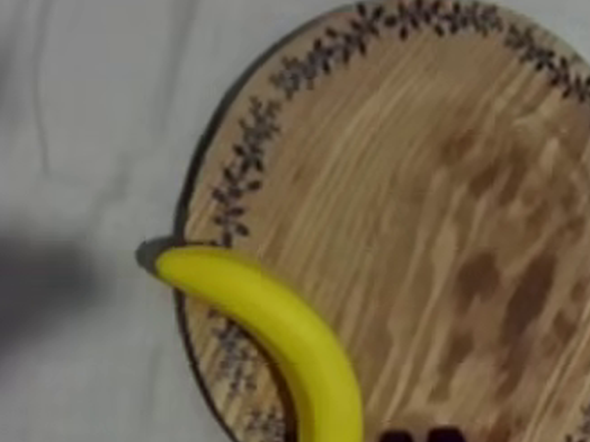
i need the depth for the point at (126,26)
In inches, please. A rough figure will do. 14
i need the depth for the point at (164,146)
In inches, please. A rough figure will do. 14
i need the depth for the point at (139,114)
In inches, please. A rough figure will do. 14
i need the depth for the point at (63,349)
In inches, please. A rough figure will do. 14
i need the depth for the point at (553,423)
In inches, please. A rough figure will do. 16
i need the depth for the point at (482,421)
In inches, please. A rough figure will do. 16
